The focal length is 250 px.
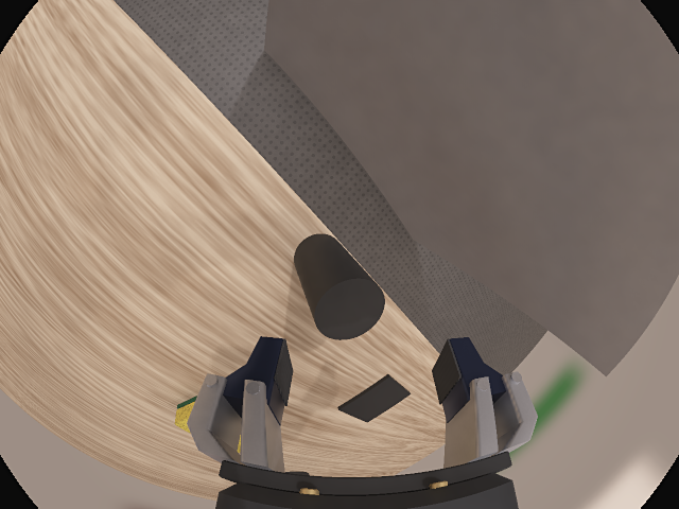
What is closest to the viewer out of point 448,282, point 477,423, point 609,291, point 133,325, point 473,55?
point 477,423

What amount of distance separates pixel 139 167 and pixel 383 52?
0.49m

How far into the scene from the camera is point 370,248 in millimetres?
1307

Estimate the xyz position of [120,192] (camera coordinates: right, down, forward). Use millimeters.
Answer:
(-151, -43, 117)

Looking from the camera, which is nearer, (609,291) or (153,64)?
(153,64)

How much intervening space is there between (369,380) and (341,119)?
35.20 inches

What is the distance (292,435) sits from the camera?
0.897 feet

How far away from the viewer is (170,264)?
14.8 cm

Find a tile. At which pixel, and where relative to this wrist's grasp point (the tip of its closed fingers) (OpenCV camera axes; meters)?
(375, 399), offset (0.035, 0.146, 0.187)

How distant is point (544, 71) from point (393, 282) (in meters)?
1.35

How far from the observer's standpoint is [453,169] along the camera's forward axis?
20.82 inches

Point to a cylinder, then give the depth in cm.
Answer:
(337, 288), 11.4 cm

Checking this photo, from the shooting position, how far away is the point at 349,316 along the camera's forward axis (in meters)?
0.12

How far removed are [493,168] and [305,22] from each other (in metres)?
0.59

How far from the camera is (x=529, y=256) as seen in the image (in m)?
0.48

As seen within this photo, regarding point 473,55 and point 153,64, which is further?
point 473,55

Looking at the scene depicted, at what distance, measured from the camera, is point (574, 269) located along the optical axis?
341mm

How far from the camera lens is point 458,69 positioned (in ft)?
0.91

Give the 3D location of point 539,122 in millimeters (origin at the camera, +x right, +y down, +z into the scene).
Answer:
(284, -187, 229)
